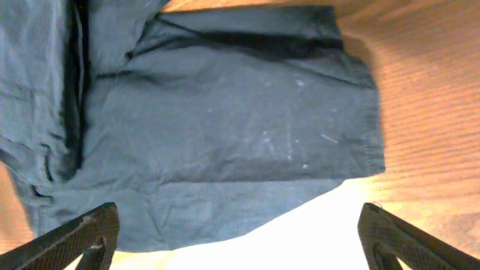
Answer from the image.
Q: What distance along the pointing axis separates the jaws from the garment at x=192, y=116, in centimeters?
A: 18
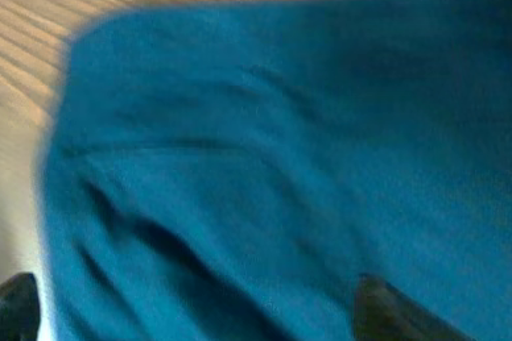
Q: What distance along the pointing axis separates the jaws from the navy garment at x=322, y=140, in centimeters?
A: 18
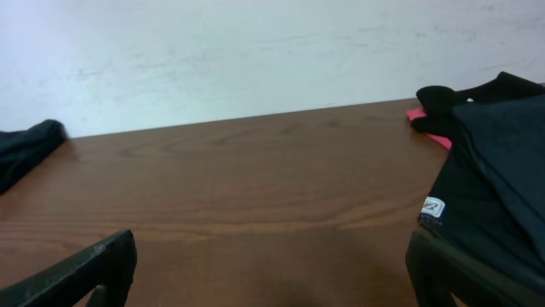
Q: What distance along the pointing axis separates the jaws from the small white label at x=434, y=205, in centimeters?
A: 19
